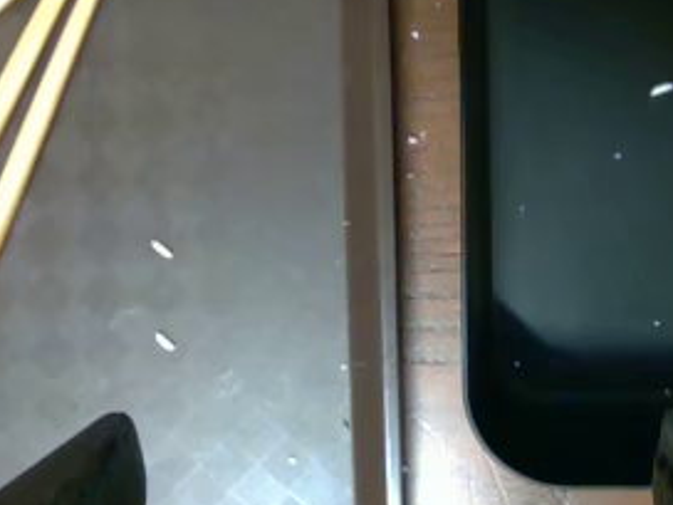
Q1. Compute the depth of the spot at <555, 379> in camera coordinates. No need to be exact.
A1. Roughly 24 centimetres from the viewpoint.

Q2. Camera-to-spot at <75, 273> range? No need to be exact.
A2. Maybe 25 centimetres.

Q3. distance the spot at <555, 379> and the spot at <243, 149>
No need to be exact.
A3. Approximately 11 centimetres.

